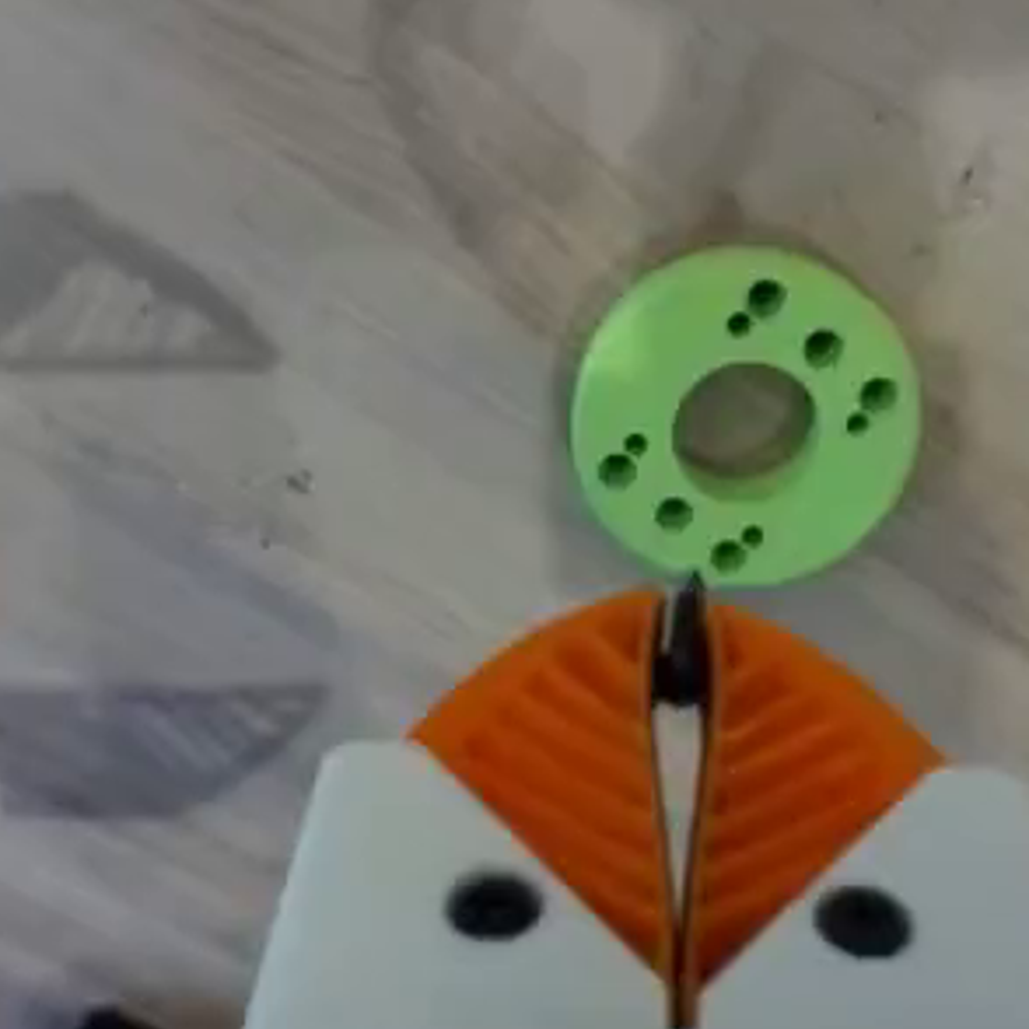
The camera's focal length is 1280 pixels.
how wide the green disc is in cm?

8.8

